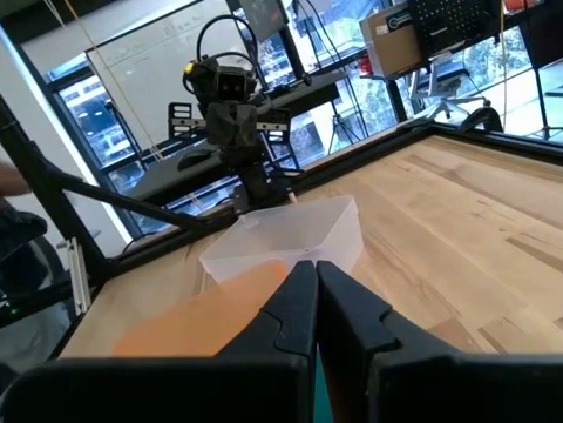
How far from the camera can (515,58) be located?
320.5 cm

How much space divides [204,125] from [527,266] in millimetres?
443

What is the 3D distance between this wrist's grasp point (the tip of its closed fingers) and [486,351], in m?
0.235

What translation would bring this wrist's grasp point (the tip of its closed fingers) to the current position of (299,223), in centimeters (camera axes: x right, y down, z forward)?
(1.5, -0.1, 42.8)

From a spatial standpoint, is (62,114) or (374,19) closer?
(374,19)

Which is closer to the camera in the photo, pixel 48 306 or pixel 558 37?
pixel 48 306

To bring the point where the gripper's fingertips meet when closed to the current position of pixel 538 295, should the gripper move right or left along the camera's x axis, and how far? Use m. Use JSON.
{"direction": "right", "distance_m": 0.196}

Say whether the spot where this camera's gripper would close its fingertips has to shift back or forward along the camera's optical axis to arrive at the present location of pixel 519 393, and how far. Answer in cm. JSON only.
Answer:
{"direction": "back", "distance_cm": 7.4}

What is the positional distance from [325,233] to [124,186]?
3476 mm

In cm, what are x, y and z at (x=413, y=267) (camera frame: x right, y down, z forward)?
(14.0, 5.9, 40.4)

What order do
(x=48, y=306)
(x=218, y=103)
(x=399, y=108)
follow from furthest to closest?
(x=399, y=108) > (x=48, y=306) > (x=218, y=103)

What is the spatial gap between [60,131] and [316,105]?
9.882 ft

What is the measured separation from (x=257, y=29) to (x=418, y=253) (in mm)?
1164

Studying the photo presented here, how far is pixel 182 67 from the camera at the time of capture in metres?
2.934

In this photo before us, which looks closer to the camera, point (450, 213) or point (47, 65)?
point (450, 213)

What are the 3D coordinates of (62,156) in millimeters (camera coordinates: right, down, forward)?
(-1907, -476, 3306)

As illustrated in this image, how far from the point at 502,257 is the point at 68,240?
2.354 ft

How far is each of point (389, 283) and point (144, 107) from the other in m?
2.985

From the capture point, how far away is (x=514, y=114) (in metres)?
2.945

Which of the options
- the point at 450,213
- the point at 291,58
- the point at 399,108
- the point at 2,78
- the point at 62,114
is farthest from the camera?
the point at 62,114

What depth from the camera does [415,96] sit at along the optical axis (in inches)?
132.24

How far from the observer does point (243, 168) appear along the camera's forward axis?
28.87 inches

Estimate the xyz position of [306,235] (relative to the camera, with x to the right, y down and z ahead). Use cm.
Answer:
(3.6, 3.4, 53.9)

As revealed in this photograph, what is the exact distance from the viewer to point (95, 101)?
3.366 metres

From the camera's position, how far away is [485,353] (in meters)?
0.277

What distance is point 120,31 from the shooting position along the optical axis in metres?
3.149

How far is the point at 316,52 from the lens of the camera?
3.464 metres
